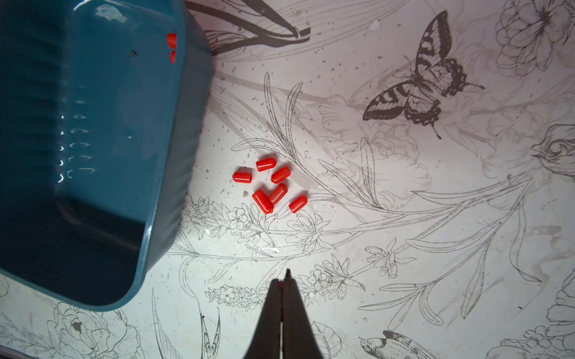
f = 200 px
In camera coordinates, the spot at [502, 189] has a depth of 172 mm.
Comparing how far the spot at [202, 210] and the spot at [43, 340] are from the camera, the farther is the spot at [43, 340].
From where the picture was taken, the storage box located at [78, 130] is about 205 mm away.
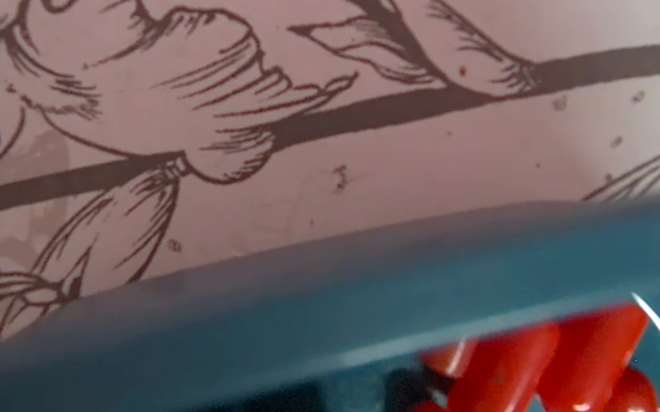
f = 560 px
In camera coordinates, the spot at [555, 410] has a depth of 102 mm.
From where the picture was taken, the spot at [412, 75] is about 99 mm away.
